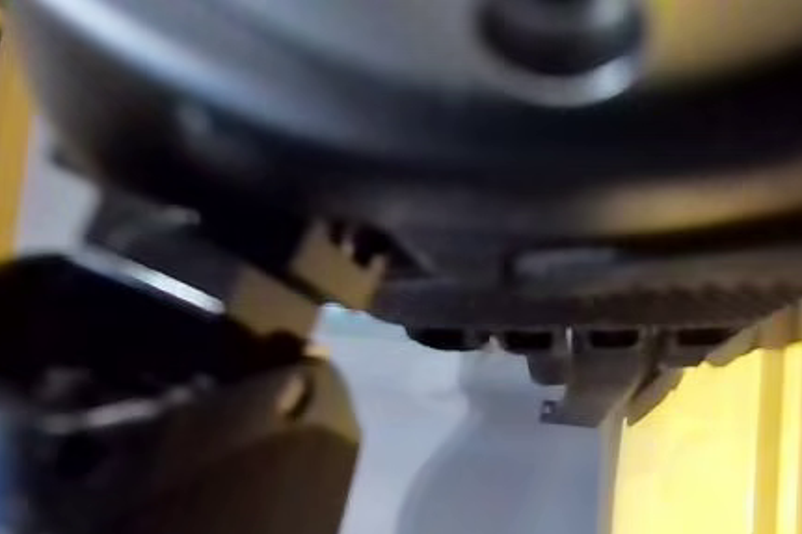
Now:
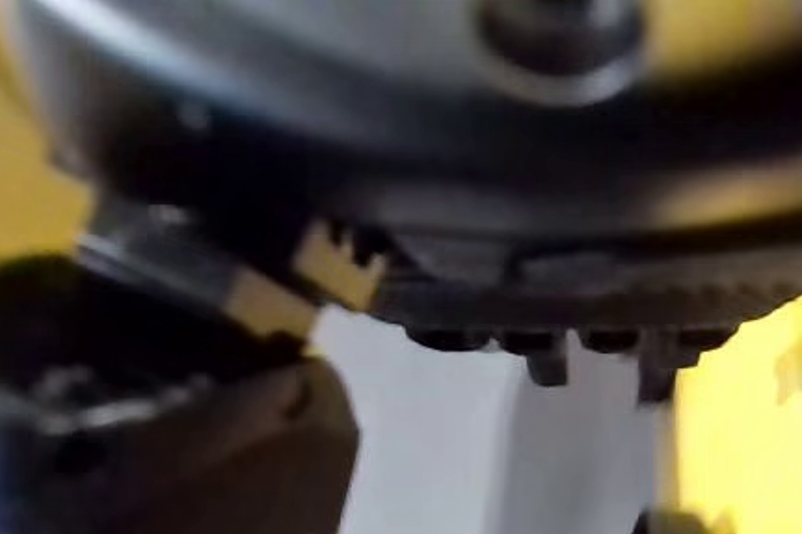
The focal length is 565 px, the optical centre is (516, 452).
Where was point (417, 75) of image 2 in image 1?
moved
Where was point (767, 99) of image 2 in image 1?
on the gripper
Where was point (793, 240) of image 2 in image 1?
on the gripper
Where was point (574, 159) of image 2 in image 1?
on the gripper
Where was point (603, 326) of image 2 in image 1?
on the gripper
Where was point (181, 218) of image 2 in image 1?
on the gripper
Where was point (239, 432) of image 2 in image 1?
on the gripper
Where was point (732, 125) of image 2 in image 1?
on the gripper
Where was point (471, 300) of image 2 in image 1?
on the gripper
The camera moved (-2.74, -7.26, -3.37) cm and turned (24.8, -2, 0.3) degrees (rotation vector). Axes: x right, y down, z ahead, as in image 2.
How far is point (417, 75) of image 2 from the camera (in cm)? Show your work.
Same point in image 1: it moved, so can't triangulate
Depth ≈ 4.2 cm
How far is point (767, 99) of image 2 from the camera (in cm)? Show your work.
Same point in image 1: it moves with the camera, so can't triangulate
Depth ≈ 4.2 cm
